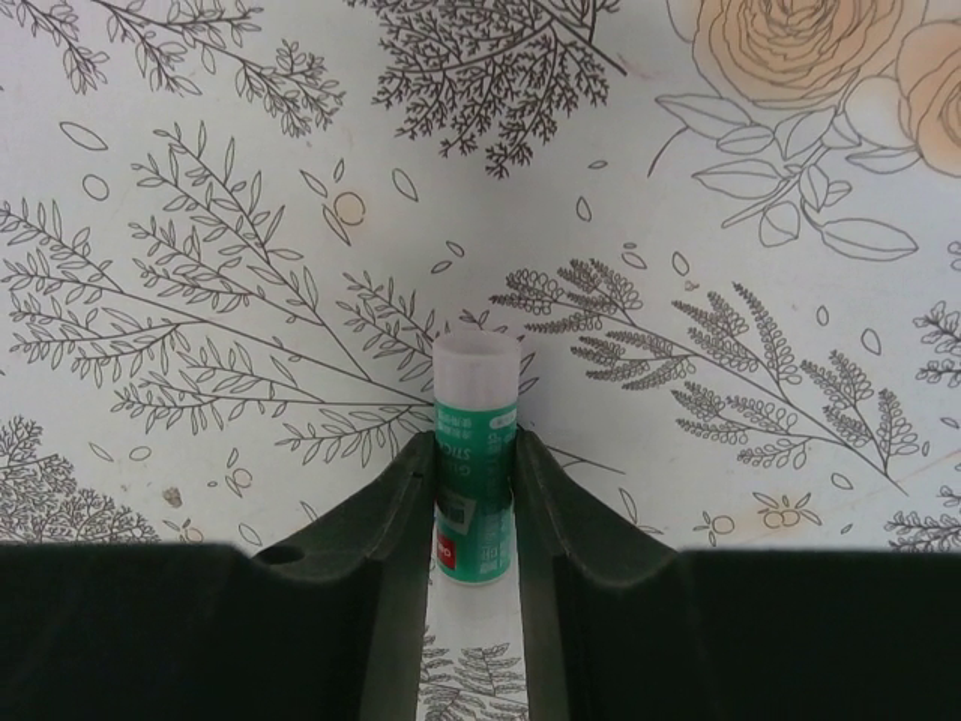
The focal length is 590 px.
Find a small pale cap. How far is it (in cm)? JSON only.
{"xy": [475, 361], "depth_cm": 12.5}
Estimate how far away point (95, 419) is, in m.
0.16
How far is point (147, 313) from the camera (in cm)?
15.0
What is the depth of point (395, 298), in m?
0.14
